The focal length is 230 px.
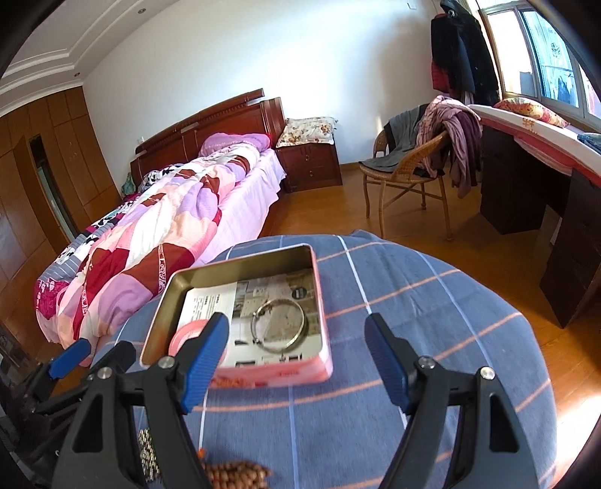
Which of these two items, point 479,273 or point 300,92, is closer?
point 479,273

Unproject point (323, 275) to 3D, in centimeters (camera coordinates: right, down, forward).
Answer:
(3.8, 2.4, 29.0)

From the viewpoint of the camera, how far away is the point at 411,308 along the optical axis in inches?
8.41

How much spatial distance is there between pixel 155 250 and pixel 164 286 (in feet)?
0.420

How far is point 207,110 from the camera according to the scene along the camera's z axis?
1.929 m

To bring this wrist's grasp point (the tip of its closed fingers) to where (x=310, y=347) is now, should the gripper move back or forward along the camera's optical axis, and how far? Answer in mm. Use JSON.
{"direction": "forward", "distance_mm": 87}

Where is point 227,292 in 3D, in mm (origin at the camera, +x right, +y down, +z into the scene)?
(-90, 49, 304)

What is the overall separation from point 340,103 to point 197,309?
2302 millimetres

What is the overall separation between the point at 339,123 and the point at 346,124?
0.241 ft

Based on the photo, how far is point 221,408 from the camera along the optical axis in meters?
0.183

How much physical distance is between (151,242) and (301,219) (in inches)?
45.73

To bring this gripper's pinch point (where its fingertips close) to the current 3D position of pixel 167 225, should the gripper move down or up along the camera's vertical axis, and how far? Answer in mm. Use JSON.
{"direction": "up", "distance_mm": 153}

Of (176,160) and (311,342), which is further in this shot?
(176,160)

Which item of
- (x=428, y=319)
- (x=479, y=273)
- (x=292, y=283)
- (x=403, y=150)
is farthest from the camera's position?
(x=403, y=150)

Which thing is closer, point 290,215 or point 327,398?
point 327,398

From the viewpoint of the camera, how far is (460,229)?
1.148 meters

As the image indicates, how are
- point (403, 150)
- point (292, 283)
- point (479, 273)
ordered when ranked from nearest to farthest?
1. point (292, 283)
2. point (479, 273)
3. point (403, 150)

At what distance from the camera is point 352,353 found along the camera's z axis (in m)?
0.201

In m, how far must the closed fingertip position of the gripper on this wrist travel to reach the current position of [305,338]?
0.108

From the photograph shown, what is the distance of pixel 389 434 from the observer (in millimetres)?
129

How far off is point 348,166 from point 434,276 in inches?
89.77

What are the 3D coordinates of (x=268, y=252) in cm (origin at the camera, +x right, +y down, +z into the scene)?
(-3.0, -0.5, 28.1)

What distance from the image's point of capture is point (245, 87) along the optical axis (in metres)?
1.842

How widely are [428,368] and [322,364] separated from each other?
0.116m

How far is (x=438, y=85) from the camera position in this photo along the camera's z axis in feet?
4.259

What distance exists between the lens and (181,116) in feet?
6.734

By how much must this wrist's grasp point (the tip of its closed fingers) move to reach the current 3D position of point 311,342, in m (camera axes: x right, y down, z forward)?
(0.018, 0.050, 0.091)
